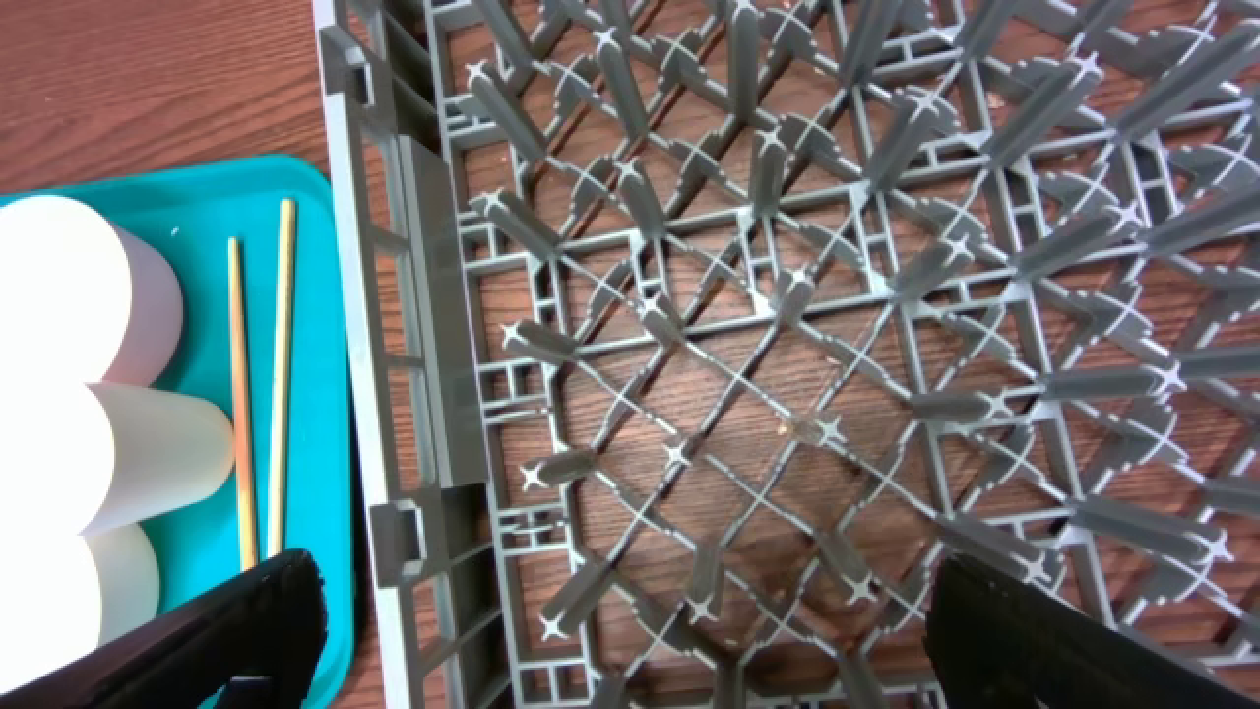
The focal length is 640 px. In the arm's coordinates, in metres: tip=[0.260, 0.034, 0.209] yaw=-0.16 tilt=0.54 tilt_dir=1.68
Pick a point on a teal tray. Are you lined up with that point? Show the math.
Teal tray: pixel (186, 207)
Where the gripper would land: (695, 465)
Gap right in the picture ~ -0.303 m
Gap up in the picture ~ 0.143 m
Picture right, in the arm's axes = (cos(yaw), sin(yaw)) = (cos(-0.16), sin(-0.16)) = (0.987, -0.159)
Picture up, in the arm's axes = (-sin(yaw), cos(yaw)) = (0.159, 0.987)
Move = gap right * picture right + gap up * picture up = -0.303 * (0.987, -0.159) + 0.143 * (0.159, 0.987) = (-0.276, 0.189) m
Target = tip + move = (0.260, 0.034) + (-0.276, 0.189) = (-0.016, 0.223) m
Length of the move = sqrt((-0.276)**2 + 0.189**2) = 0.335 m
Lined up (within 0.02 m)? 0.335 >= 0.02, so no
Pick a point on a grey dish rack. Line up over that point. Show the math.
Grey dish rack: pixel (987, 117)
Where the gripper would land: (695, 465)
Gap right in the picture ~ 0.131 m
Gap up in the picture ~ 0.159 m
Picture right, in the arm's axes = (cos(yaw), sin(yaw)) = (cos(-0.16), sin(-0.16)) = (0.987, -0.159)
Picture up, in the arm's axes = (-sin(yaw), cos(yaw)) = (0.159, 0.987)
Move = gap right * picture right + gap up * picture up = 0.131 * (0.987, -0.159) + 0.159 * (0.159, 0.987) = (0.155, 0.136) m
Target = tip + move = (0.260, 0.034) + (0.155, 0.136) = (0.415, 0.170) m
Length of the move = sqrt(0.155**2 + 0.136**2) = 0.206 m
Lined up before the move (within 0.02 m)? 0.206 >= 0.02, so no
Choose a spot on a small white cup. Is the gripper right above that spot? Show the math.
Small white cup: pixel (89, 286)
Where the gripper would land: (695, 465)
Gap right in the picture ~ -0.307 m
Gap up in the picture ~ 0.085 m
Picture right, in the arm's axes = (cos(yaw), sin(yaw)) = (cos(-0.16), sin(-0.16)) = (0.987, -0.159)
Picture up, in the arm's axes = (-sin(yaw), cos(yaw)) = (0.159, 0.987)
Move = gap right * picture right + gap up * picture up = -0.307 * (0.987, -0.159) + 0.085 * (0.159, 0.987) = (-0.289, 0.133) m
Target = tip + move = (0.260, 0.034) + (-0.289, 0.133) = (-0.029, 0.167) m
Length of the move = sqrt((-0.289)**2 + 0.133**2) = 0.318 m
Lined up (within 0.02 m)? 0.318 >= 0.02, so no
